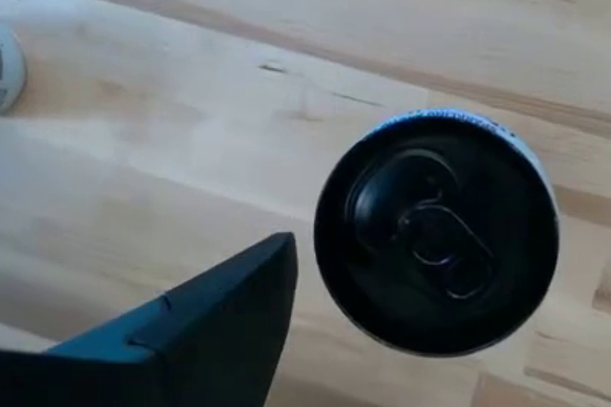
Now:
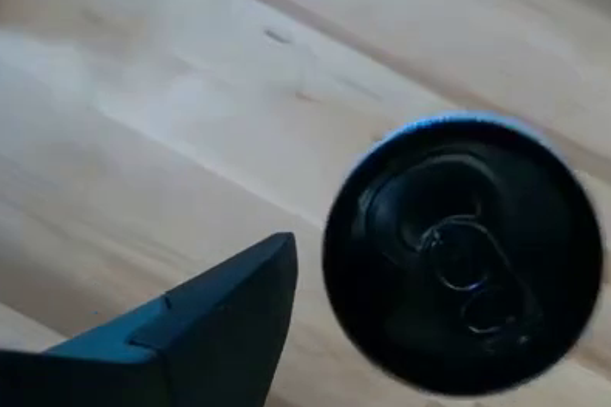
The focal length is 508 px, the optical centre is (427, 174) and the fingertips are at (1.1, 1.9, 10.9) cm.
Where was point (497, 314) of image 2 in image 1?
[472, 281]
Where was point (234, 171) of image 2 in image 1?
[258, 197]
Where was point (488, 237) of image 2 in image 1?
[453, 216]
